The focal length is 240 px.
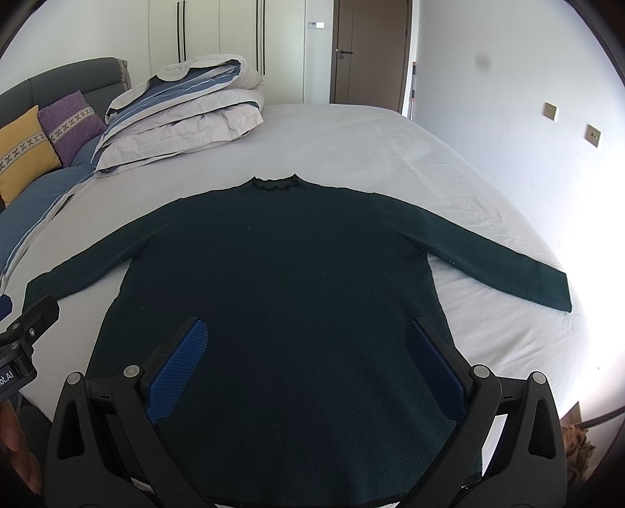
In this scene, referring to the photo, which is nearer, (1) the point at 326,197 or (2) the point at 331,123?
(1) the point at 326,197

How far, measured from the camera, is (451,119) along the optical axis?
1621 mm

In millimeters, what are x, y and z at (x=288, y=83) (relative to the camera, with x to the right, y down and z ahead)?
(-178, -1666, 1956)

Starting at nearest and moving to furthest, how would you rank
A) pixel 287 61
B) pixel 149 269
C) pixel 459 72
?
pixel 149 269, pixel 459 72, pixel 287 61

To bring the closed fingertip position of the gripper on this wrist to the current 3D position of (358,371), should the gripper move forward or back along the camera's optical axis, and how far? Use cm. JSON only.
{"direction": "forward", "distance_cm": 9.8}

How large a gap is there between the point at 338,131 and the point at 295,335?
824 mm

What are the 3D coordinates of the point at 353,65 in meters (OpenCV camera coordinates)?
(0.527, -2.124, 2.095)

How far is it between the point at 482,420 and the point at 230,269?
327 mm

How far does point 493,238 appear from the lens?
40.1 centimetres

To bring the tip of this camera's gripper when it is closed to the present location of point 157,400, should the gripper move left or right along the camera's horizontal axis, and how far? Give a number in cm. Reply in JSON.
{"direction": "left", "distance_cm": 5.3}

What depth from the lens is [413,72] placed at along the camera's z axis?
6.805ft

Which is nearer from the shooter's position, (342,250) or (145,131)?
(342,250)

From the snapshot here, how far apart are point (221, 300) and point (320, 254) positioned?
6.03 inches

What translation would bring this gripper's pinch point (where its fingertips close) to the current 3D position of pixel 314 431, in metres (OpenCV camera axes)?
(0.006, 0.129, 0.052)

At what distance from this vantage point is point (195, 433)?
169 mm

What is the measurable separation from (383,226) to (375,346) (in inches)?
8.68

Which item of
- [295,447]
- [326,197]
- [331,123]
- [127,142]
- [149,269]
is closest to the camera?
[295,447]

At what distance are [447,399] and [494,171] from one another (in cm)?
179.4

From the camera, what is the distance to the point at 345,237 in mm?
383

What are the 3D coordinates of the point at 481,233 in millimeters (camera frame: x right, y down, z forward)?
(365, -40, 410)

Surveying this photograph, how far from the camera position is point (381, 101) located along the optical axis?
2.414 m

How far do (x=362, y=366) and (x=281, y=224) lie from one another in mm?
260

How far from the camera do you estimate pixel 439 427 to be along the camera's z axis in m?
0.171

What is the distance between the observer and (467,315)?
0.279 metres

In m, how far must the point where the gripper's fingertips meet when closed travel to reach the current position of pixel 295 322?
0.150

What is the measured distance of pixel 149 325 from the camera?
0.253m

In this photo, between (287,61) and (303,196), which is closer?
(303,196)
